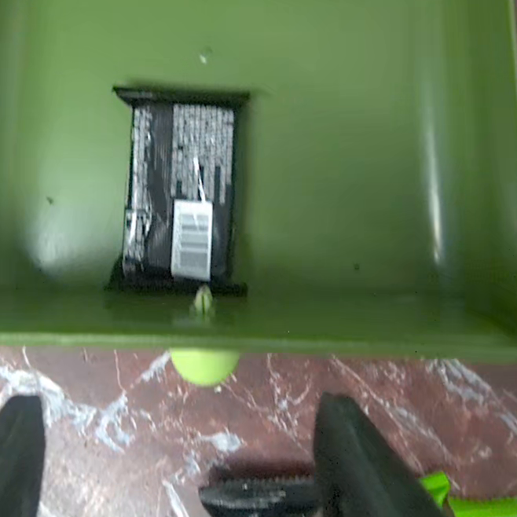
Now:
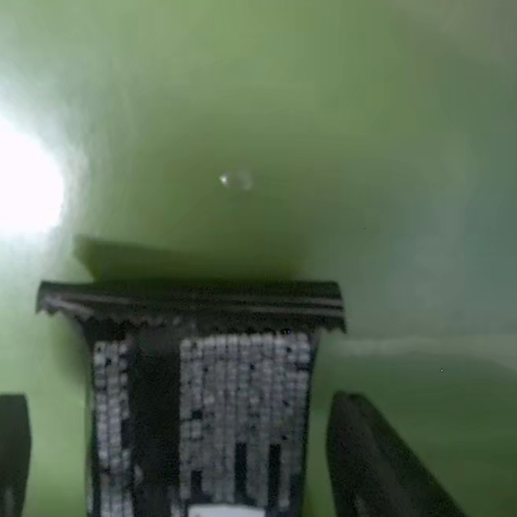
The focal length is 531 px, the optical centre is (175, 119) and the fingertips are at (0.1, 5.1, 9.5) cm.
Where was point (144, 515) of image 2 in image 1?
[153, 200]
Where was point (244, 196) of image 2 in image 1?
[206, 65]
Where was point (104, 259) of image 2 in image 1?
[142, 89]
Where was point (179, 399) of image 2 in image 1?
[172, 137]
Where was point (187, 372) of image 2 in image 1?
[176, 122]
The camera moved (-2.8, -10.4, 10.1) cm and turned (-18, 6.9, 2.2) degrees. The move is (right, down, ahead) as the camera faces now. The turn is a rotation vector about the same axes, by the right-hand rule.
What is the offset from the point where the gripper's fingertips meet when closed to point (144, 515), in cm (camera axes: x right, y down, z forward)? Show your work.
Same point in image 1: (153, 200)
Lens distortion: small
Corrected for the turn = (153, 200) rotated by (18, -6.9, -2.2) degrees = (88, 34)
Disparity in y = 34 − 515 = -481 px
Pixels from centre = 34 − 119 = -85 px
Depth = (focal length × move down − pixels from centre × move ahead) ÷ disparity = (531 × (-10.4) − (-85) × 10.1) ÷ (-481) = (-5522.4 − (-858.5)) ÷ (-481) = -4663.9 ÷ (-481) = 9.7 cm
Right of the camera ≈ -0.6 cm
Down from the camera ≈ 6.8 cm
From the fingertips = (right, down, depth) − fingertips = (-0.6, 6.8, 9.7) − (0.1, 5.1, 9.5) = (-0.7, 1.7, 0.2) cm
Between the fingers? maybe
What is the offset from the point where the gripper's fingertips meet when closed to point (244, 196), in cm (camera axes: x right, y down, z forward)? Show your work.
Same point in image 1: (206, 65)
Lens distortion: small
Corrected for the turn = (206, 65) rotated by (18, -6.9, -2.2) degrees = (136, -116)
Disparity in y = -116 − 196 = -312 px
Pixels from centre = -116 − 119 = -235 px
Depth = (focal length × move down − pixels from centre × move ahead) ÷ disparity = (531 × (-10.4) − (-235) × 10.1) ÷ (-312) = (-5522.4 − (-2373.5)) ÷ (-312) = -3148.9 ÷ (-312) = 10.1 cm
Right of the camera = (x − centre x) × depth ÷ focal length = (244 − 175) × 10.1 ÷ 531 = 1.3 cm
Down from the camera = (y − centre y) × depth ÷ focal length = (196 − 119) × 10.1 ÷ 531 = 1.5 cm
From the fingertips = (right, down, depth) − fingertips = (1.3, 1.5, 10.1) − (0.1, 5.1, 9.5) = (1.2, -3.6, 0.6) cm
Between the fingers? no
